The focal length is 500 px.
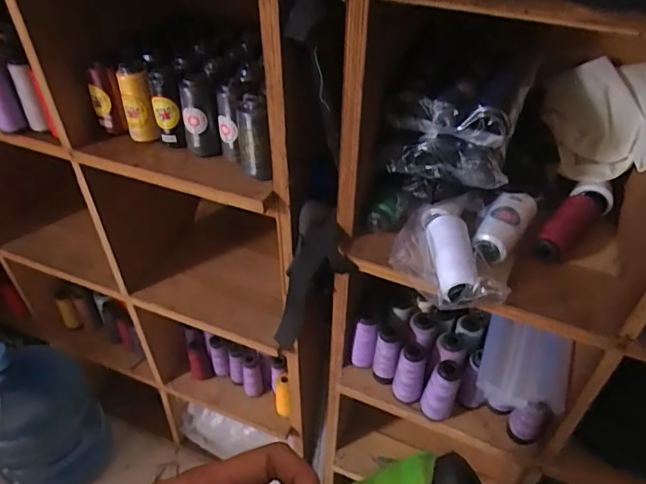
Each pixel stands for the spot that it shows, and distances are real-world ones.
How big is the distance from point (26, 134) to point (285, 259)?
431mm

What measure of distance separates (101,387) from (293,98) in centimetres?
98.6

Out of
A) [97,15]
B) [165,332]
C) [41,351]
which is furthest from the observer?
[41,351]

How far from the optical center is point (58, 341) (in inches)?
49.55

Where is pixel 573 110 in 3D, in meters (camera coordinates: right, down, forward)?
(0.338, -0.177, 0.675)

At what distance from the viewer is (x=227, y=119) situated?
658 millimetres

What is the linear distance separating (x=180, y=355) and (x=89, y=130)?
22.54 inches

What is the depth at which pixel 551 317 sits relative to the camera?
58.5cm

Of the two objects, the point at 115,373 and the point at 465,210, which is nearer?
the point at 465,210

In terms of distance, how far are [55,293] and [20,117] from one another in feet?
1.76

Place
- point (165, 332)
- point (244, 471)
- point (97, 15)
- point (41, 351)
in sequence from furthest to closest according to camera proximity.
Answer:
1. point (41, 351)
2. point (165, 332)
3. point (97, 15)
4. point (244, 471)

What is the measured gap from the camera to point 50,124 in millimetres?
746

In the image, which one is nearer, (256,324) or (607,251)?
(607,251)

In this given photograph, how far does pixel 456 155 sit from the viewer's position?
57.2 centimetres

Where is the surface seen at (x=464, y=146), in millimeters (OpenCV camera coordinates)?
(163, -111, 576)

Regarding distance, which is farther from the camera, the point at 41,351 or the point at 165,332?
the point at 41,351

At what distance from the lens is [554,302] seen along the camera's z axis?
0.59 metres

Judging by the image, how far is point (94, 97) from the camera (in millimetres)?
712

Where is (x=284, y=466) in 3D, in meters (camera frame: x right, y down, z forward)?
(-0.019, 0.111, 0.246)

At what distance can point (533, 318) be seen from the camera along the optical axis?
58.0 cm

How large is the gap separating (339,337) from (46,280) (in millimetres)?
721

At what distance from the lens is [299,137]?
24.09 inches

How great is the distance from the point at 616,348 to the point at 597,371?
45 mm
